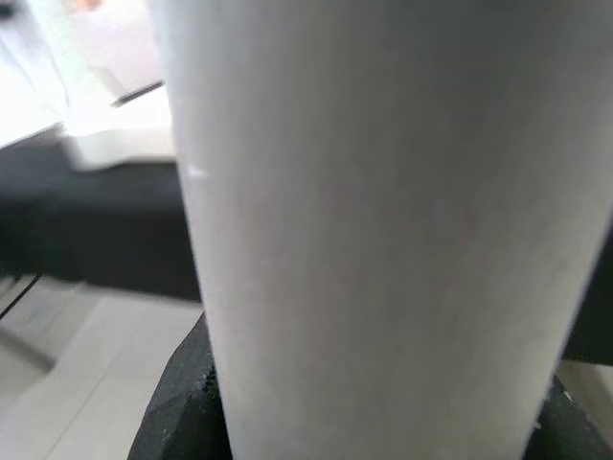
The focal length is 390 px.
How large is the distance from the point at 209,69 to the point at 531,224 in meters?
0.043

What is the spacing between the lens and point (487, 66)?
40 mm

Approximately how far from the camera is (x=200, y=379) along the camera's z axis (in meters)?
0.063

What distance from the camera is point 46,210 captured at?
324 mm

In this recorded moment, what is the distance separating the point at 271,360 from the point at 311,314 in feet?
0.035

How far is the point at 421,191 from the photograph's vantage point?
1.74 inches

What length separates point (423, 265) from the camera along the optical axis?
47mm

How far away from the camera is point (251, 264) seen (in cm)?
5.2

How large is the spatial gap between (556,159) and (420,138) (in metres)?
0.016

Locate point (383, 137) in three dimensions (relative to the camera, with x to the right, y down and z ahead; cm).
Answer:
(0.8, -1.0, 4.2)

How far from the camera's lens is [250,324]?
0.183 feet

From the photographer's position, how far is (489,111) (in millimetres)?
41

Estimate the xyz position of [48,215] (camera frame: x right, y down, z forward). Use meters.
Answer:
(-0.217, -0.009, 0.325)

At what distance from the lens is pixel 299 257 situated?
4.9cm

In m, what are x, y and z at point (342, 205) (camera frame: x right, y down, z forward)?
(0.004, -0.002, 0.046)

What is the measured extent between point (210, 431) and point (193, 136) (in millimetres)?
46
